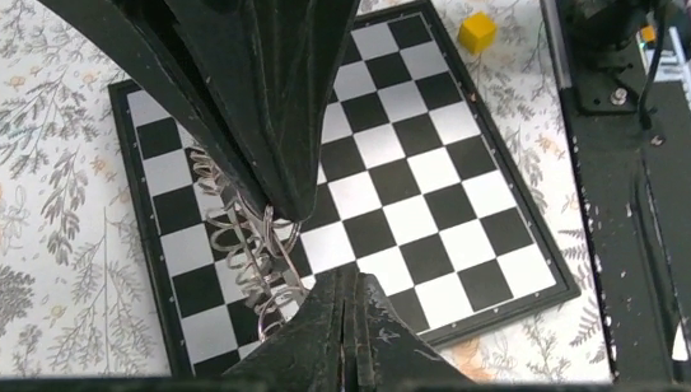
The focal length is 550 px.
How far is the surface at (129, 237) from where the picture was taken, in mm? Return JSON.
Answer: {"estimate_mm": 467}
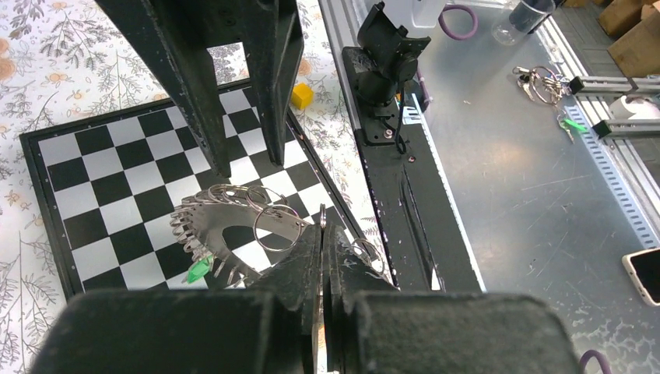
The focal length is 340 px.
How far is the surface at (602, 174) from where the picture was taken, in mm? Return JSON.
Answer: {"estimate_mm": 615}
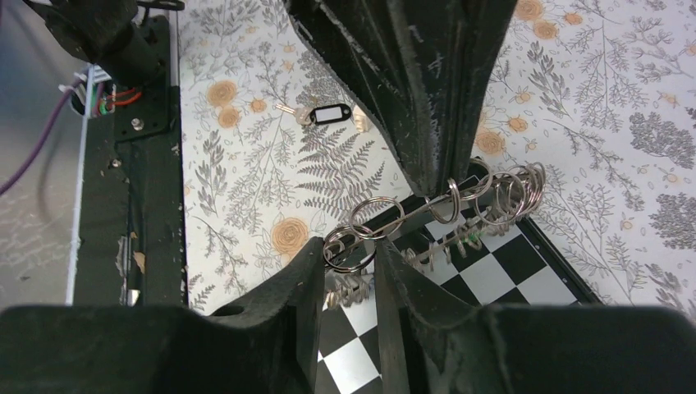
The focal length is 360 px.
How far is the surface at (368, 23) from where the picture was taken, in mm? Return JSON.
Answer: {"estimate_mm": 101}
